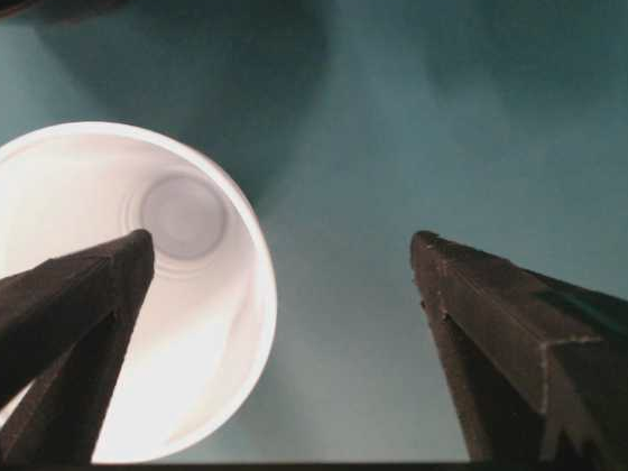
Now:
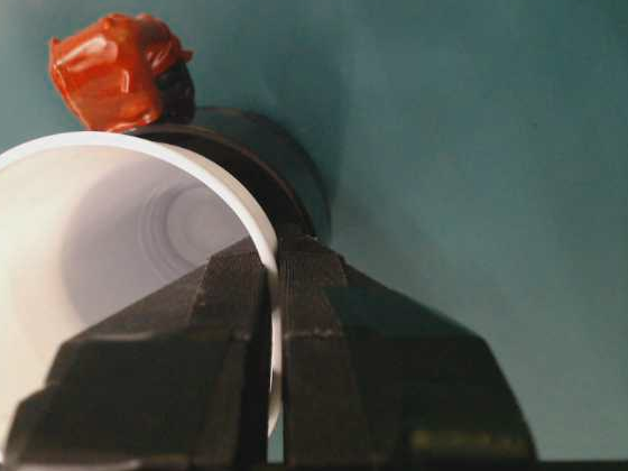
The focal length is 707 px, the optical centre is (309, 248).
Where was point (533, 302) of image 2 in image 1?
out of view
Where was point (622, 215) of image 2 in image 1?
out of view
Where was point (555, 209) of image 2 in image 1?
out of view
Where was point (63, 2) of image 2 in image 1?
out of view
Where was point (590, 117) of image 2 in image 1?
out of view
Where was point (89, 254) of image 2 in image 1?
out of view
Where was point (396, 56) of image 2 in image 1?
out of view
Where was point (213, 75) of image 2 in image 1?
out of view
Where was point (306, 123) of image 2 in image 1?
out of view
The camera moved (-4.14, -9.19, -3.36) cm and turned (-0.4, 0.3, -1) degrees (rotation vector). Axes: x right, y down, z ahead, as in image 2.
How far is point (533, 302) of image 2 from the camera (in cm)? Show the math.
Same point in image 1: out of view, so can't triangulate
Depth ~ 23.6 cm
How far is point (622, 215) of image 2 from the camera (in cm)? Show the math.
Same point in image 1: out of view, so can't triangulate
Depth ~ 22.5 cm
